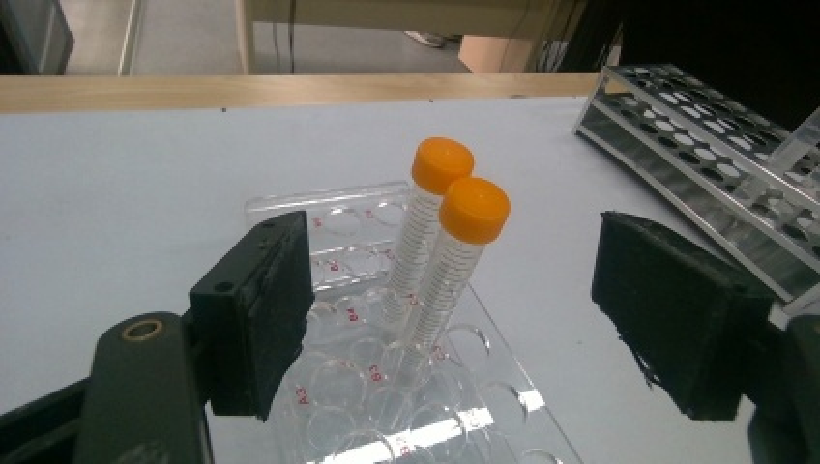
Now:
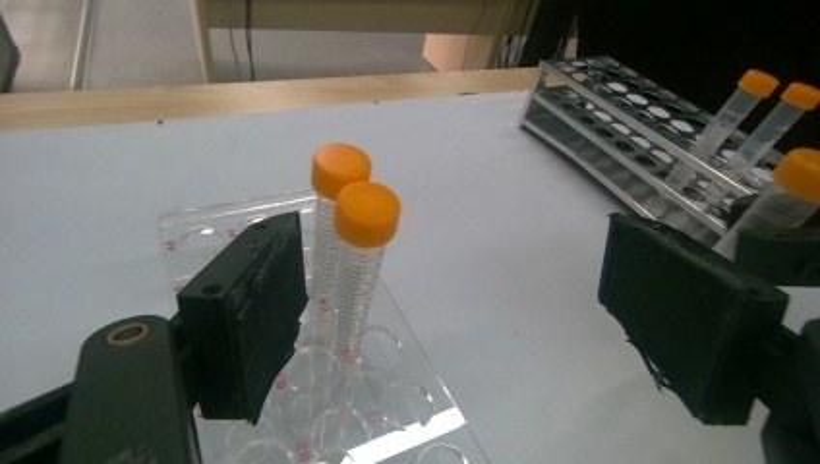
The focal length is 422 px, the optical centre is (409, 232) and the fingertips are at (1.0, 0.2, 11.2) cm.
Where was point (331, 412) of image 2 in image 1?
[423, 408]
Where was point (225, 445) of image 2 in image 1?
[309, 429]
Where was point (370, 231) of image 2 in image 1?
[480, 227]
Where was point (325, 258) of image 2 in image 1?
[411, 252]
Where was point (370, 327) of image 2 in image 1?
[457, 325]
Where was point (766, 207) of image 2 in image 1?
out of view
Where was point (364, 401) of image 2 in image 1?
[454, 398]
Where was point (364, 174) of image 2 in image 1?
[468, 170]
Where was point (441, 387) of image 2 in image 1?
[533, 390]
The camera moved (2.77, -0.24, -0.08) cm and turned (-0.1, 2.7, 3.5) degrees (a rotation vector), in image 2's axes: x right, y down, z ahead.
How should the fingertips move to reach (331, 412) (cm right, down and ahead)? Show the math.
In image 1: (423, 408)
Lens distortion: small
Without the rotation = (423, 408) rotated by (0.1, -2.7, -3.5) degrees = (414, 406)
Disparity in x = 414 - 331 = 83 px
Pixels from centre = 414 - 409 = 5 px
Depth = (focal length * move right - pixels from centre * move ahead) / disparity = (422 * 2.77 - 5 * (-0.08)) / 83 = (1168.94 - (-0.4)) / 83 = 1169.34 / 83 = 14.1 cm
Right of the camera = (x - centre x) * depth / focal length = (331 - 409) * 14.1 / 422 = -2.6 cm
Down from the camera = (y - centre y) * depth / focal length = (412 - 232) * 14.1 / 422 = 6.0 cm
Offset = (right, down, depth) - fingertips = (-2.6, 6.0, 14.1) - (1.0, 0.2, 11.2) = (-3.6, 5.8, 2.9) cm
If I closed now, would that point be between the fingertips? no
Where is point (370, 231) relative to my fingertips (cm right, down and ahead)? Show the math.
In image 1: (480, 227)
Lens distortion: small
Without the rotation = (480, 227) rotated by (0.1, -2.7, -3.5) degrees = (459, 223)
Disparity in x = 459 - 370 = 89 px
Pixels from centre = 459 - 409 = 50 px
Depth = (focal length * move right - pixels from centre * move ahead) / disparity = (422 * 2.77 - 50 * (-0.08)) / 89 = (1168.94 - (-4)) / 89 = 1172.94 / 89 = 13.2 cm
Right of the camera = (x - centre x) * depth / focal length = (370 - 409) * 13.2 / 422 = -1.2 cm
Down from the camera = (y - centre y) * depth / focal length = (231 - 232) * 13.2 / 422 = 0.0 cm
Offset = (right, down, depth) - fingertips = (-1.2, 0.0, 13.2) - (1.0, 0.2, 11.2) = (-2.2, -0.2, 2.0) cm
If I closed now, would that point be between the fingertips? no
